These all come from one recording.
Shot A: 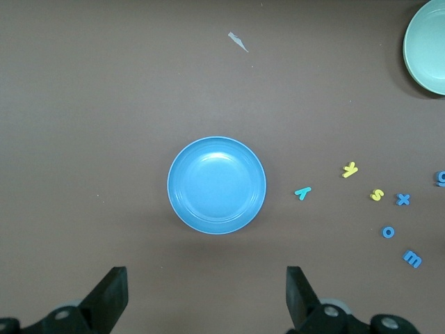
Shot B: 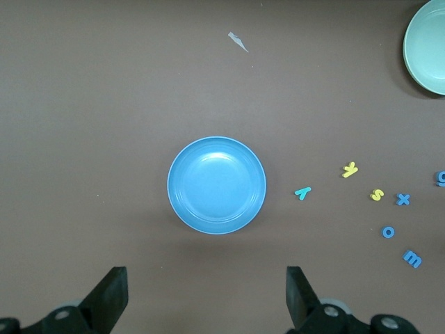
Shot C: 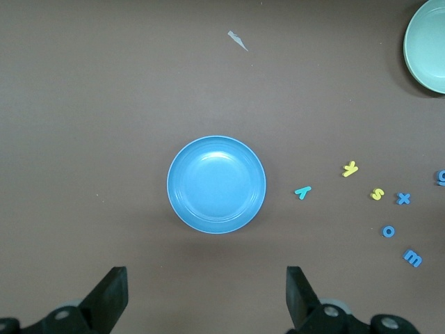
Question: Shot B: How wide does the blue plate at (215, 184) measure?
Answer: 199 millimeters

